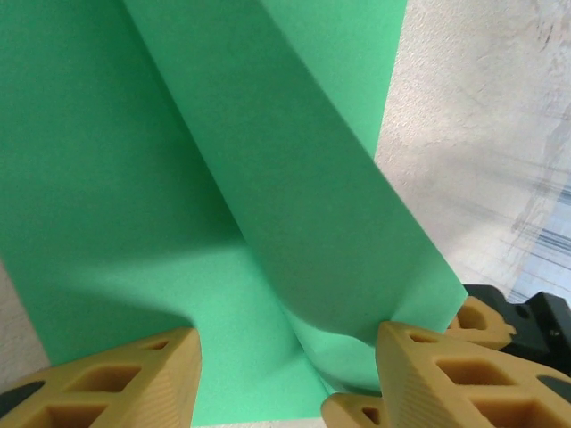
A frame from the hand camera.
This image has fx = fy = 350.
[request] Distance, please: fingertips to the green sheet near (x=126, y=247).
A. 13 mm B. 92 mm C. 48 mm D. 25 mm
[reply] C. 48 mm
